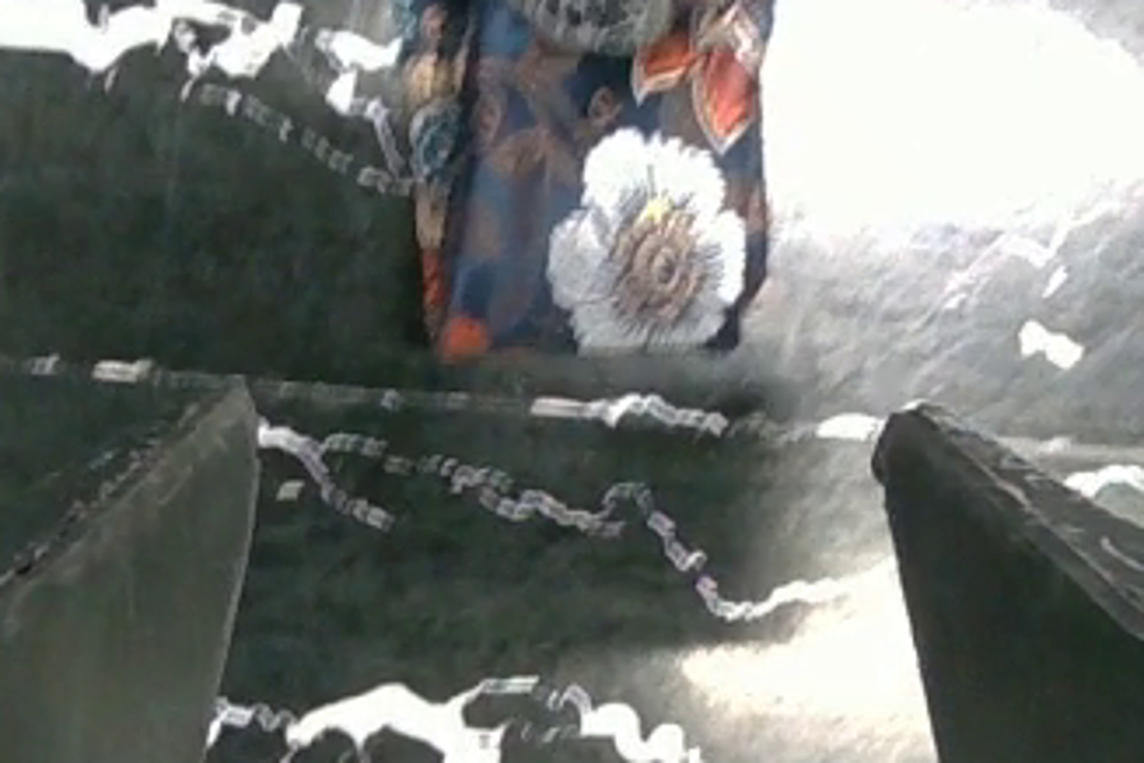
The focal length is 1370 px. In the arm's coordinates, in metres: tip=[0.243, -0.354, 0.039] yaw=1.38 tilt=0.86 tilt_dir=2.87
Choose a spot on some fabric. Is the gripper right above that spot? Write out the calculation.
Fabric: at (585, 187)
Going straight down, the gripper lands at: (561, 409)
Error right in the picture ≈ 0.000 m
Error up in the picture ≈ 0.026 m
Picture right, in the arm's axes = (cos(yaw), sin(yaw)) = (cos(1.38), sin(1.38)) = (0.190, 0.982)
Picture up, in the arm's axes = (-sin(yaw), cos(yaw)) = (-0.982, 0.190)
Move = error right × picture right + error up × picture up = 0.000 × (0.190, 0.982) + 0.026 × (-0.982, 0.190) = (-0.026, 0.005) m
Goal = tip + move = (0.243, -0.354) + (-0.026, 0.005) = (0.217, -0.349) m
Distance to move = √((-0.026)² + 0.005²) = 0.026 m
Lined up (within 0.02 m)? 0.026 ≥ 0.02, so no
